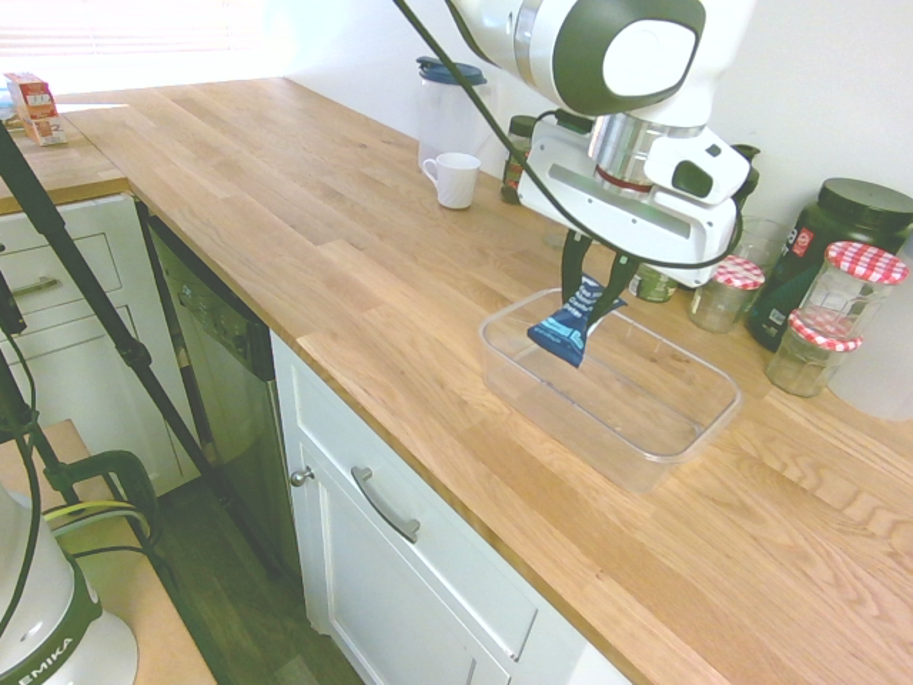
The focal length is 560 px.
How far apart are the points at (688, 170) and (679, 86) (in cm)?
6.8
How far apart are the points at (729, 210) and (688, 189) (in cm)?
4.2
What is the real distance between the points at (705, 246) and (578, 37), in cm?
20.5
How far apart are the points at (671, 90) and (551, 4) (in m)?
0.100
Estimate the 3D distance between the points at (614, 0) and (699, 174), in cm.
15.2
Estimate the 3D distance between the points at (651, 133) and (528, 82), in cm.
10.3
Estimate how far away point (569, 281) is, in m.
0.568
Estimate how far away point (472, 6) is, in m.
0.408
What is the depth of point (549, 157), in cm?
51.2
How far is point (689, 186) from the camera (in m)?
0.429
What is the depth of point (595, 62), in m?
0.341
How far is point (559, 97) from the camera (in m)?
0.372
